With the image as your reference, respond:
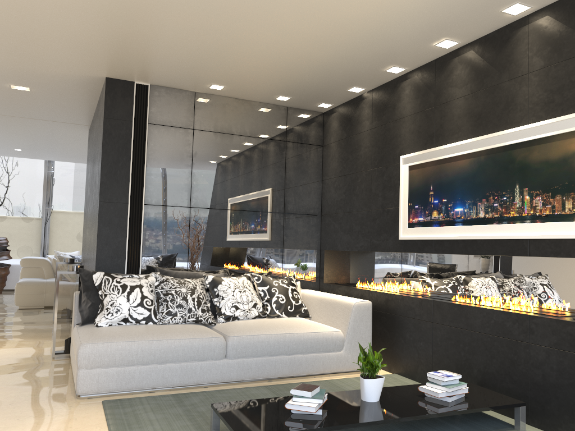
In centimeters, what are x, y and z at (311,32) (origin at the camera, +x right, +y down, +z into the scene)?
(20, -147, 400)

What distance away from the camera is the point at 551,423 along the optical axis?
3.25 meters

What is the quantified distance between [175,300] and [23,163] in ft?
28.8

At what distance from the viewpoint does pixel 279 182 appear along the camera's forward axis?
5.99 meters

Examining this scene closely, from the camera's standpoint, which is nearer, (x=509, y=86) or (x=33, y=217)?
(x=509, y=86)

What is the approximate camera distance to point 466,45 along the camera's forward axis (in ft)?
13.5

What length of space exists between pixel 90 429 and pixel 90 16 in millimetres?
2968

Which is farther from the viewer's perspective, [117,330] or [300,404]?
[117,330]

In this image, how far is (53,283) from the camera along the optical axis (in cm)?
868

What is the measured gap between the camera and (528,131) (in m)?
3.52

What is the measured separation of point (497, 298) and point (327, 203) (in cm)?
260

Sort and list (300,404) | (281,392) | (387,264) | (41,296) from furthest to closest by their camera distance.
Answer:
(41,296)
(387,264)
(281,392)
(300,404)

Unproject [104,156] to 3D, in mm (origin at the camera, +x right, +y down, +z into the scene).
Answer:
(-1899, -608, 5159)

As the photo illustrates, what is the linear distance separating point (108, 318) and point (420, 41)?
351cm

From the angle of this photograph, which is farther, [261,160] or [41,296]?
[41,296]

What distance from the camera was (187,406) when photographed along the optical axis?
11.7 feet

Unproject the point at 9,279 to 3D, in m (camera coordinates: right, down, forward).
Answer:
(-6.35, 1.45, 11.36)

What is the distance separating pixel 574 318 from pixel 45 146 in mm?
8787

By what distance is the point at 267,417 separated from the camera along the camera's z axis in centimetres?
286

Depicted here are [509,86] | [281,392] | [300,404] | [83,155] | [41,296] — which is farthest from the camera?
[83,155]

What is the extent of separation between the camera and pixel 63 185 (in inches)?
472

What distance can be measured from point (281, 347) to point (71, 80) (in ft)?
11.8

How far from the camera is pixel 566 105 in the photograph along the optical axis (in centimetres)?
327
